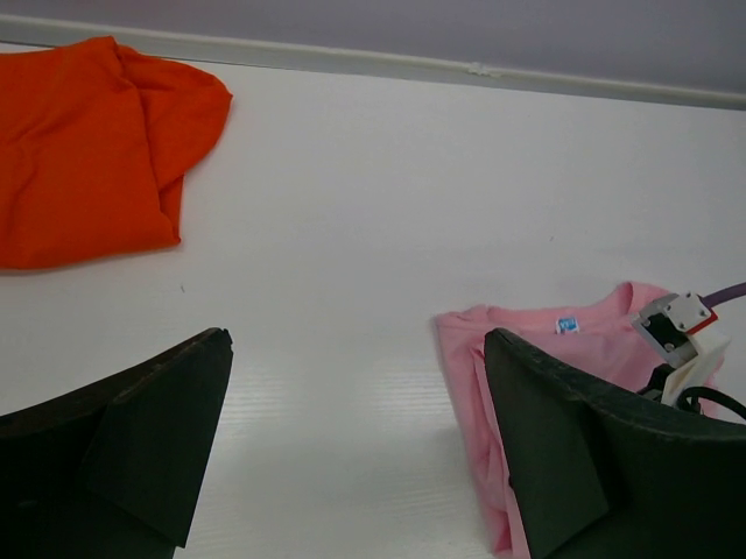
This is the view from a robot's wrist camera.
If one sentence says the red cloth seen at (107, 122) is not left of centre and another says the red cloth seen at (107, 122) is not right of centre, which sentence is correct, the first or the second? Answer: the second
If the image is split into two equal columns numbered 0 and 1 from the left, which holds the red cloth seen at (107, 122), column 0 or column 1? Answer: column 0
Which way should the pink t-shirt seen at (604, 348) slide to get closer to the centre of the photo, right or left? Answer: left
